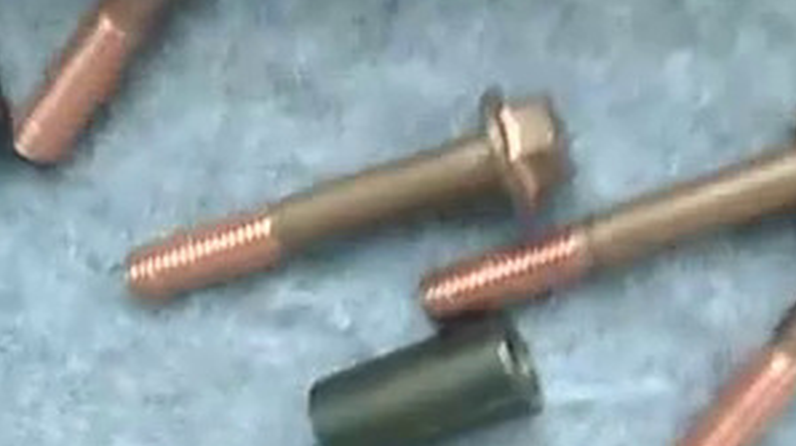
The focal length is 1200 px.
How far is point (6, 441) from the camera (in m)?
0.209
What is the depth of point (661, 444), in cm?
20.1
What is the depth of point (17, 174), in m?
0.197
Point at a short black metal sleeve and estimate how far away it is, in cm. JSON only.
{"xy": [463, 380], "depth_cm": 18.4}
